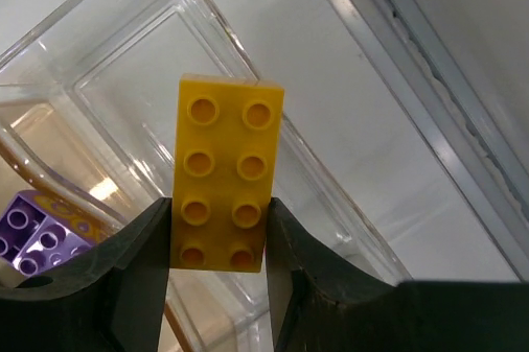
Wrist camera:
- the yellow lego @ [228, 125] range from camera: 12.4 cm
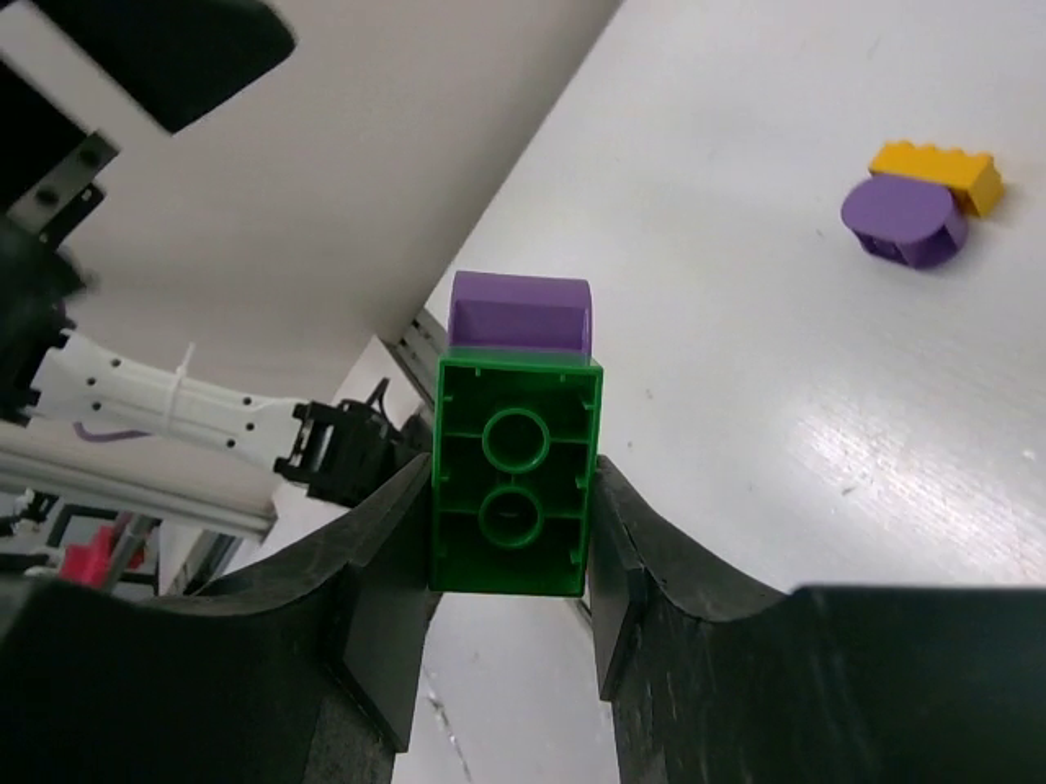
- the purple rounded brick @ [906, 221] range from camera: 35.3 cm
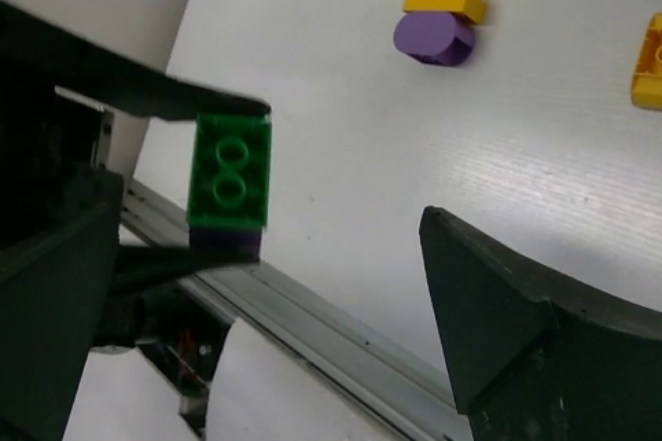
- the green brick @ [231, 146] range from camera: 22.4 cm
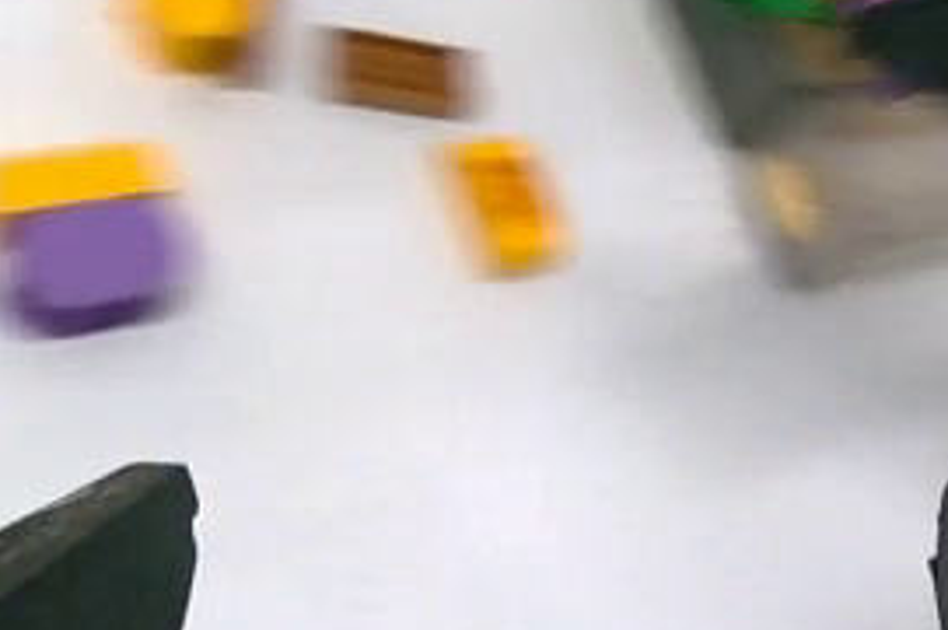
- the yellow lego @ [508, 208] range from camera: 59.7 cm
